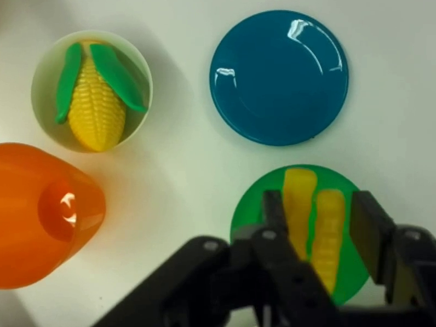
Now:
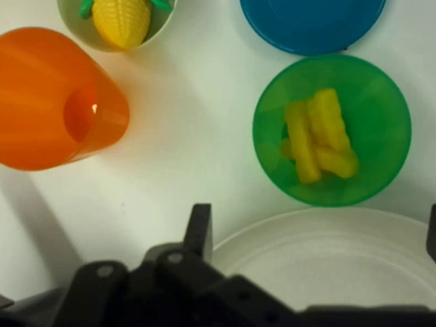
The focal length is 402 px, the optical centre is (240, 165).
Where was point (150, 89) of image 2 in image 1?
[126, 180]
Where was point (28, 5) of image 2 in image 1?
[0, 101]
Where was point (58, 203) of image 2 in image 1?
[33, 300]
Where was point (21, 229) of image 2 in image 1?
out of view
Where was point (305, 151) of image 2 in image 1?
hidden
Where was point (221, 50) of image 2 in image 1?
[195, 141]
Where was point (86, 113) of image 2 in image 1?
[62, 206]
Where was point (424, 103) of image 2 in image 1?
[388, 185]
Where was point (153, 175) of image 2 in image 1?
[131, 266]
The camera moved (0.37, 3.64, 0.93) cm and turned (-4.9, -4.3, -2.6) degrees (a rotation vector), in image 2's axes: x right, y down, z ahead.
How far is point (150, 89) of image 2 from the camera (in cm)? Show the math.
Same point in image 1: (126, 180)
Lens distortion: small
Corrected for the turn = (126, 180) rotated by (4.9, 4.3, 2.6) degrees = (158, 141)
Parallax in y = 141 - 89 = 52 px
Pixels from centre = 141 - 165 = -24 px
Depth = (focal length · move down - pixels from centre · move ahead) / parallax = (402 · 3.64 - (-24) · 0.93) / 52 = (1463.28 - (-22.32)) / 52 = 1485.6 / 52 = 28.6 cm
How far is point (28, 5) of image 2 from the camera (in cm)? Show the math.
Same point in image 1: (0, 101)
Lens distortion: small
Corrected for the turn = (0, 101) rotated by (4.9, 4.3, 2.6) degrees = (39, 59)
Parallax in y = 59 - 5 = 54 px
Pixels from centre = 59 - 165 = -106 px
Depth = (focal length · move down - pixels from centre · move ahead) / parallax = (402 · 3.64 - (-106) · 0.93) / 54 = (1463.28 - (-98.58)) / 54 = 1561.86 / 54 = 28.9 cm
